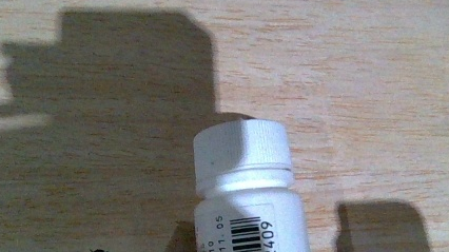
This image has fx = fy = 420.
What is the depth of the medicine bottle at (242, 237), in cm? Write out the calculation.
Physical span ≈ 2.7 cm
Opposite edges: (196, 243), (305, 231)
Span in the image = sqrt((305 - 196)^2 + (243 - 231)^2) = 110 px
Depth = focal length * physical span / span in the image = 420 * 2.7 / 110 = 10.3 cm
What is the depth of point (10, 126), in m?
0.124
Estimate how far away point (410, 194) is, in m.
0.137
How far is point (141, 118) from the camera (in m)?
0.130
